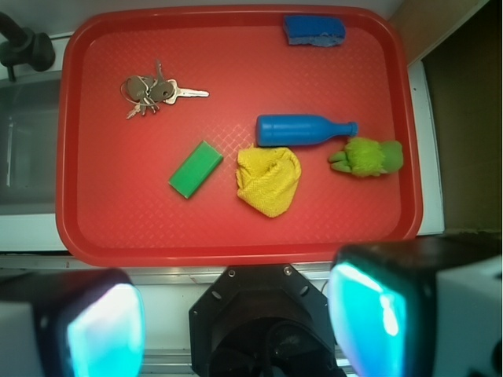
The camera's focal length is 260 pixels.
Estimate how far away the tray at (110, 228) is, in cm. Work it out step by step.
True size ≈ 40.9 cm
Edge pixels: (58, 140), (414, 130)
Size in the image = sqrt((414 - 58)^2 + (140 - 130)^2) = 356 px
Depth = focal length * true size / size in the image = 260 * 40.9 / 356 = 29.9 cm
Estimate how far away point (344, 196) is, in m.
0.30
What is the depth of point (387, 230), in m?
0.30
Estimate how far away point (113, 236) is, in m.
0.29
